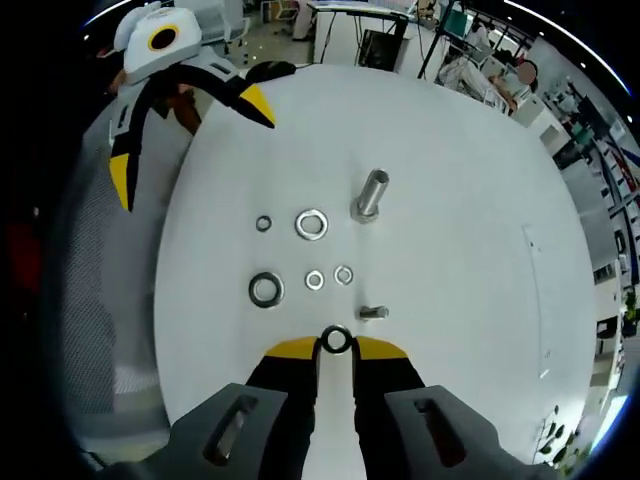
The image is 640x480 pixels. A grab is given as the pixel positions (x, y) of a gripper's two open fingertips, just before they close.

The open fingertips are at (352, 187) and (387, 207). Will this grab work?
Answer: Yes

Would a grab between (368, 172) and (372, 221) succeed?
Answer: Yes

